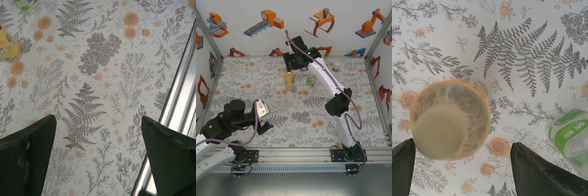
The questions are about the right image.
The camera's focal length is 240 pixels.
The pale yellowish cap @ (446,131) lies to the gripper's left.
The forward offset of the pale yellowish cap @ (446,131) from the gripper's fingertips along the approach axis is 0.006 m.
